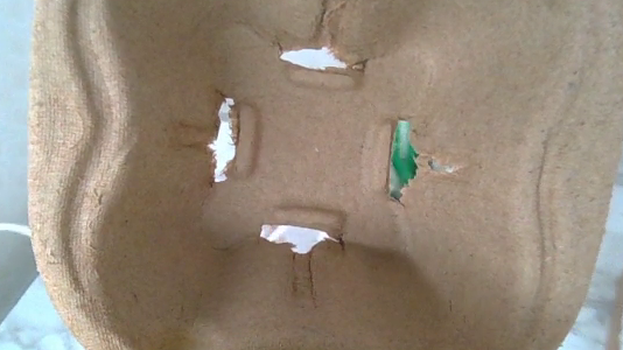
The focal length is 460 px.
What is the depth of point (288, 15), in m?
0.094
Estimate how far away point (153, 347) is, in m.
0.089
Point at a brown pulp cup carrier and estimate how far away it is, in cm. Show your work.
Position in the image: (494, 41)
Edges: (30, 215), (606, 215)
Size in the image = 606 - 30 = 576 px
Real size ≈ 10.3 cm
Distance = focal length · real size / size in the image = 460 · 10.3 / 576 = 8.2 cm
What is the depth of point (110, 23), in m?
0.077
